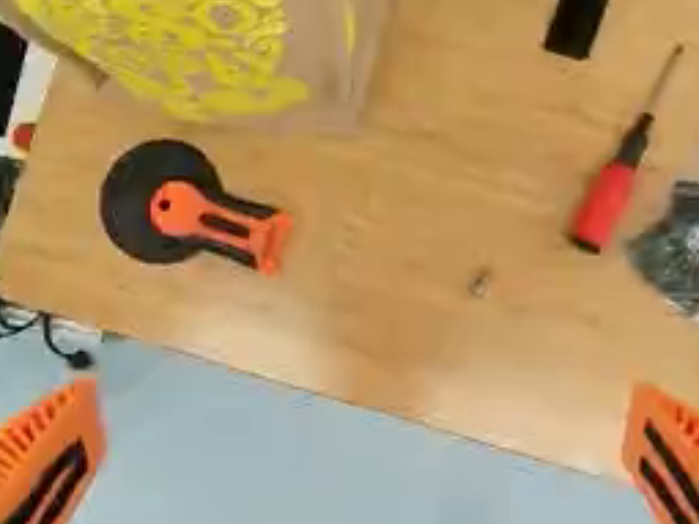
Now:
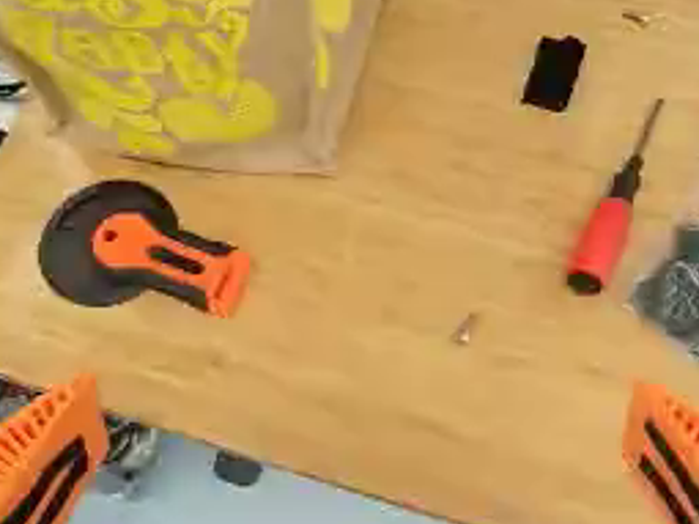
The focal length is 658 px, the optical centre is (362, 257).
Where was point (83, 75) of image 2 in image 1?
[127, 73]
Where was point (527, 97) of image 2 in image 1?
[549, 44]
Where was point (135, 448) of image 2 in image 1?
hidden
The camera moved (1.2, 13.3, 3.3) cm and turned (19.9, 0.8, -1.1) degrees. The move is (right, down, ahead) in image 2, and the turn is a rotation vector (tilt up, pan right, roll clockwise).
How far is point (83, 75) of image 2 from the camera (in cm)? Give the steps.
In image 1: (127, 73)
Lens distortion: small
With the camera's turn undone = (127, 73) rotated by (-19.9, -0.8, 1.1) degrees = (126, 301)
Disparity in y = 301 - 75 = 226 px
Pixels from centre = 301 - 257 = 44 px
Depth = (focal length * move down - pixels from centre * move ahead) / disparity = (658 * 13.3 - 44 * 3.3) / 226 = (8751.4 - 145.2) / 226 = 8606.2 / 226 = 38.1 cm
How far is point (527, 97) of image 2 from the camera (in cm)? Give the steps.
In image 1: (549, 44)
Lens distortion: small
With the camera's turn undone = (549, 44) rotated by (-19.9, -0.8, 1.1) degrees = (532, 283)
Disparity in y = 283 - 97 = 186 px
Pixels from centre = 283 - 257 = 26 px
Depth = (focal length * move down - pixels from centre * move ahead) / disparity = (658 * 13.3 - 26 * 3.3) / 186 = (8751.4 - 85.8) / 186 = 8665.6 / 186 = 46.6 cm
